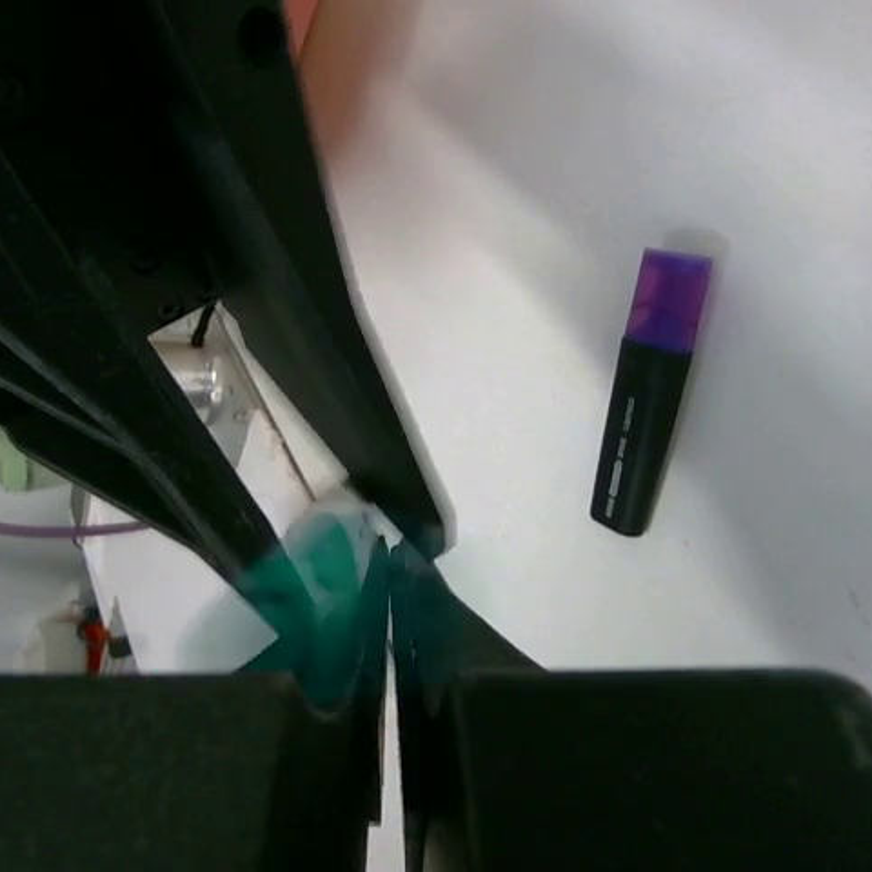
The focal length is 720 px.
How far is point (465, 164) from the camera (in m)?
0.342
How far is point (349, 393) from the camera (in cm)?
11.3
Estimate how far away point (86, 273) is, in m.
0.096
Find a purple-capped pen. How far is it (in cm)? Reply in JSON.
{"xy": [658, 340], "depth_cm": 24.8}
